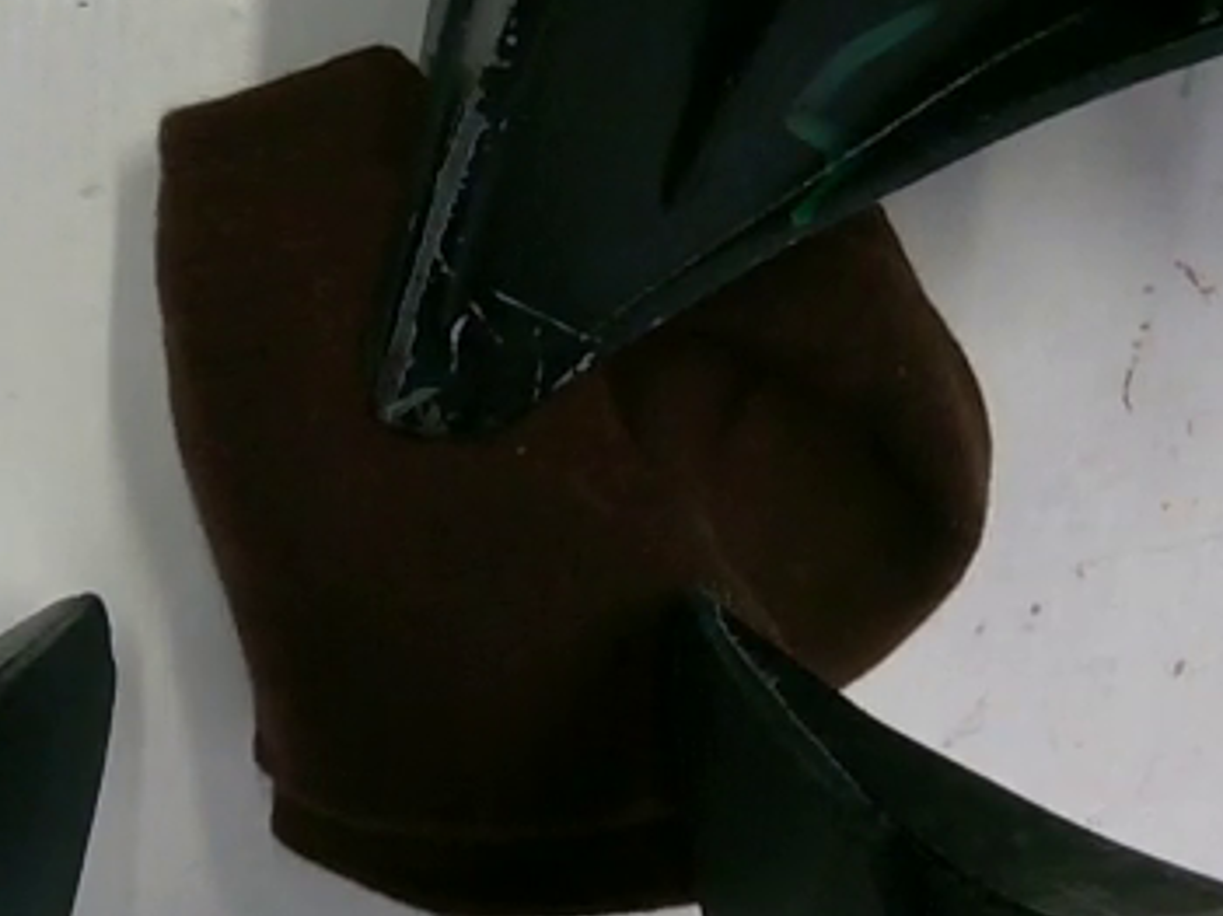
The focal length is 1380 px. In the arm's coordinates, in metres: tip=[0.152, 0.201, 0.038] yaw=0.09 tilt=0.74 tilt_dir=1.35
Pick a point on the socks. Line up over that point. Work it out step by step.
Socks: at (511, 554)
Where the gripper would land: (384, 631)
Error right in the picture ≈ 0.014 m
Error up in the picture ≈ 0.008 m
Picture right, in the arm's axes = (cos(yaw), sin(yaw)) = (cos(0.09), sin(0.09)) = (0.996, 0.090)
Picture up, in the arm's axes = (-sin(yaw), cos(yaw)) = (-0.090, 0.996)
Move = error right * picture right + error up * picture up = 0.014 * (0.996, 0.090) + 0.008 * (-0.090, 0.996) = (0.013, 0.009) m
Target = tip + move = (0.152, 0.201) + (0.013, 0.009) = (0.165, 0.210) m
Length of the move = sqrt(0.013^2 + 0.009^2) = 0.016 m
Already lined up (within 0.02 m)? 0.016 < 0.02, so yes
